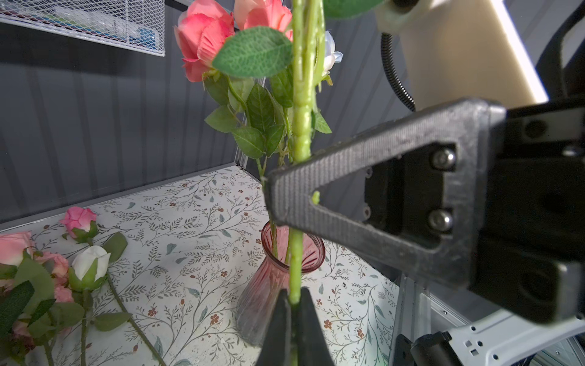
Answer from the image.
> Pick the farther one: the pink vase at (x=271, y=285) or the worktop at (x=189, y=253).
That would be the worktop.
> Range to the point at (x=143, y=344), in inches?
The point at (x=143, y=344) sits about 12.7 in away.
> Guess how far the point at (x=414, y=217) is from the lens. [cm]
Looks like 8.5 cm.
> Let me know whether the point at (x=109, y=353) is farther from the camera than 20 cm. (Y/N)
Y
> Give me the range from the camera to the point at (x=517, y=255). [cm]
Estimated at 6.5 cm.
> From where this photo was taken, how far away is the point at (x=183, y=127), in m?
That's 0.625 m.
